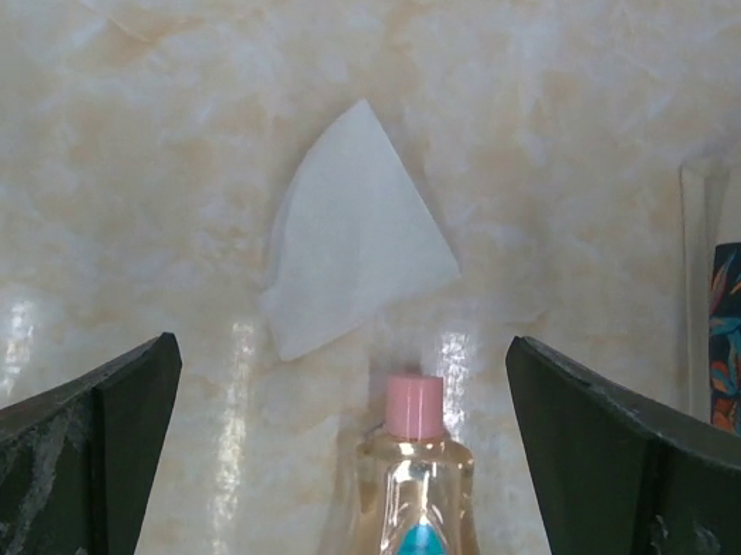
Prompt: gripper aperture needed for the pink cap at [415, 401], in inches? Return JSON.
Response: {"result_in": 1.1}

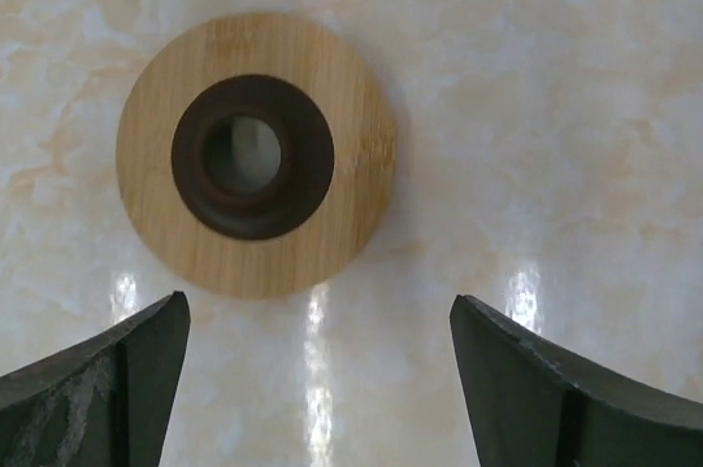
Prompt: gripper aperture needed for the round wooden disc at [285, 47], in inches? Return JSON.
Response: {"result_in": 4.7}

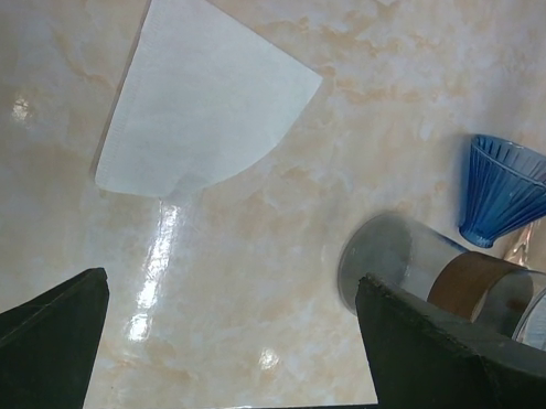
Prompt: gripper aperture needed for the white paper filter at [212, 95], in inches? Return JSON.
Response: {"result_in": 3.7}

